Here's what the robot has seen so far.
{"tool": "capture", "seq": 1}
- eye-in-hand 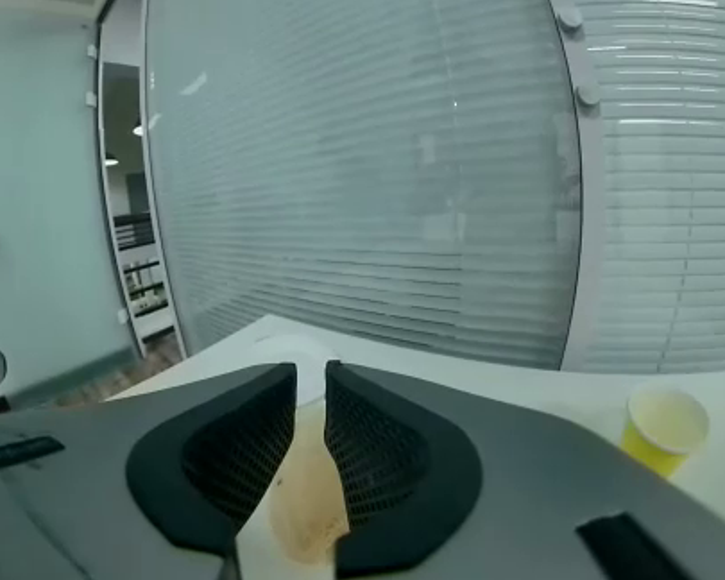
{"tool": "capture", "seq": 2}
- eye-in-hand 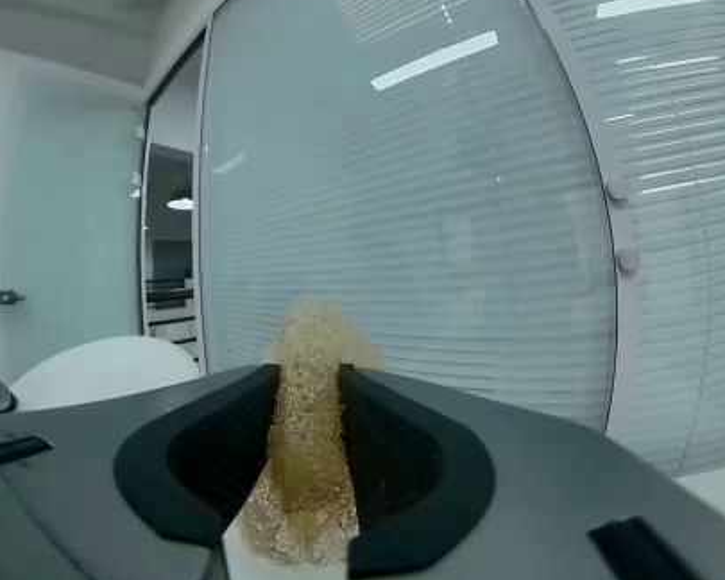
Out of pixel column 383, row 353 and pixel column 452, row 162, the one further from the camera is pixel column 383, row 353.
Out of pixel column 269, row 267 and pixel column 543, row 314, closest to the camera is pixel column 543, row 314.
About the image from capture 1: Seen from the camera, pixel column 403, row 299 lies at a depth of 46.5 centimetres.
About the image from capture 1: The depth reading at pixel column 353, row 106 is 36.7 centimetres.
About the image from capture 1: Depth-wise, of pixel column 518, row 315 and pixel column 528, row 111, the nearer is pixel column 528, row 111.
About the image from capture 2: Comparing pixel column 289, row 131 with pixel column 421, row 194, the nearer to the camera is pixel column 421, row 194.
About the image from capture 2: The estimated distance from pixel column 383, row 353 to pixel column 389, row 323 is 6.3 centimetres.
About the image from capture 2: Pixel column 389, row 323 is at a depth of 53.2 centimetres.
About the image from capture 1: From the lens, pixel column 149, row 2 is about 42.1 centimetres away.
